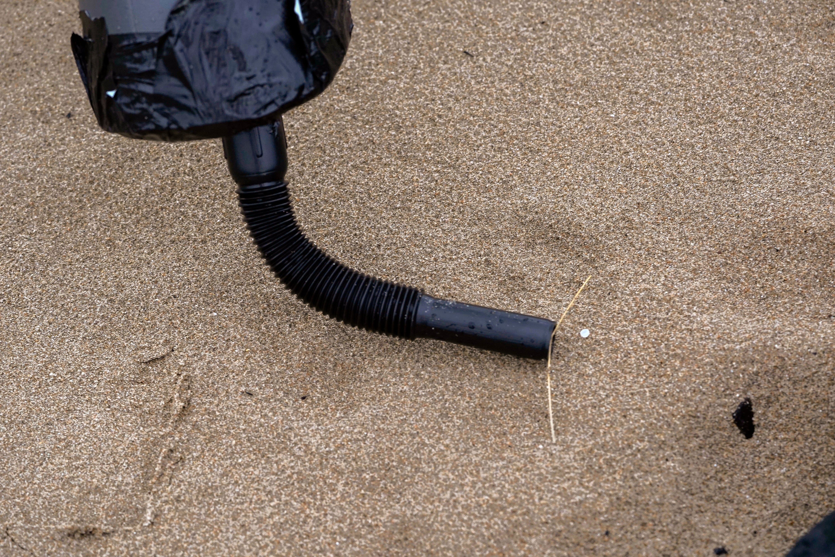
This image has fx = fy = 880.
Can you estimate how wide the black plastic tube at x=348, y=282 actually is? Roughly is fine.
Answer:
3 cm
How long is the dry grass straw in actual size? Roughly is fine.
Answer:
9 cm
